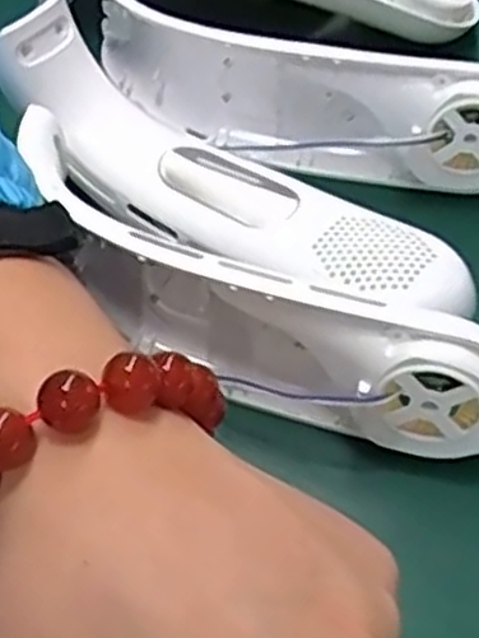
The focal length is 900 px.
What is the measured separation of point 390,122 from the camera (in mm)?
346

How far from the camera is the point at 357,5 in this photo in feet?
1.299

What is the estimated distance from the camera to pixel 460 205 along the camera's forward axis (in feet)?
1.200

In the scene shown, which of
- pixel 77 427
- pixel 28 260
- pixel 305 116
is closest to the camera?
pixel 77 427

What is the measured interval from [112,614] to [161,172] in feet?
0.689

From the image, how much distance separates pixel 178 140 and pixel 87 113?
0.128 ft

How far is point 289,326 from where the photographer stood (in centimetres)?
27.4

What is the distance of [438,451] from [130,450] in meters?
0.121

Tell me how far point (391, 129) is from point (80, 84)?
12.4cm

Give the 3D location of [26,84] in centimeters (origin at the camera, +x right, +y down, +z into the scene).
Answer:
(-8.2, -8.9, 33.7)

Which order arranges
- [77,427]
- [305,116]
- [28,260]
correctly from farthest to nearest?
[305,116]
[28,260]
[77,427]

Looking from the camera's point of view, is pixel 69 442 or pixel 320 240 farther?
pixel 320 240

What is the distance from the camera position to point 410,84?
0.337 meters

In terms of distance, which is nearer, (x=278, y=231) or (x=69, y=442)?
(x=69, y=442)

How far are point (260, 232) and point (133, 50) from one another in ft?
0.398

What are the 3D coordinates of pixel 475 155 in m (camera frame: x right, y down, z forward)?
(0.088, -0.061, 0.344)

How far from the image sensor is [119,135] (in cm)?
35.5

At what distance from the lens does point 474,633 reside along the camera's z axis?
265mm

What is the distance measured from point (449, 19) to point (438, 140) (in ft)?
0.285

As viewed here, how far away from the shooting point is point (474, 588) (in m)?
0.273

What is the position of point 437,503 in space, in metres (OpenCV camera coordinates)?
(0.063, 0.059, 0.290)

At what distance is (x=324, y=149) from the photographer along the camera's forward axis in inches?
14.49
